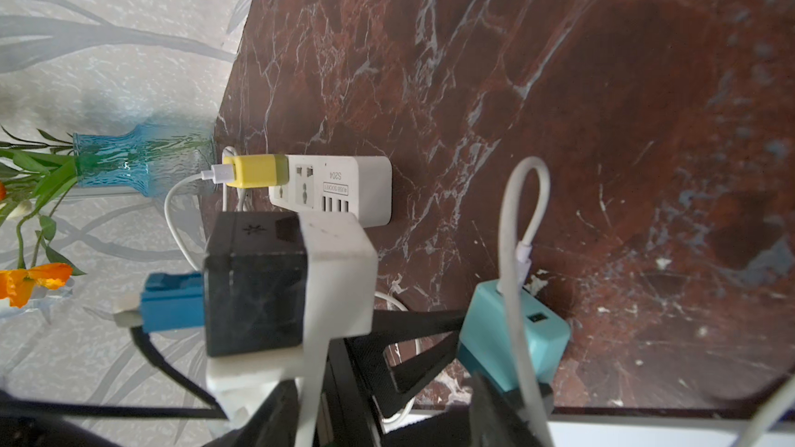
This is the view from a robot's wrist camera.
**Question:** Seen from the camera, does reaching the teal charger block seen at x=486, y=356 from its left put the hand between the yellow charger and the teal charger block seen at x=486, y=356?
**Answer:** yes

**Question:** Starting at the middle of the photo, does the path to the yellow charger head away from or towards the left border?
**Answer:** towards

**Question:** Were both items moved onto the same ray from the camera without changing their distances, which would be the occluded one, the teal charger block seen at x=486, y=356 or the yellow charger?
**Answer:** the yellow charger

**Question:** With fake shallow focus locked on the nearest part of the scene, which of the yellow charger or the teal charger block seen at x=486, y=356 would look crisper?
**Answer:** the teal charger block

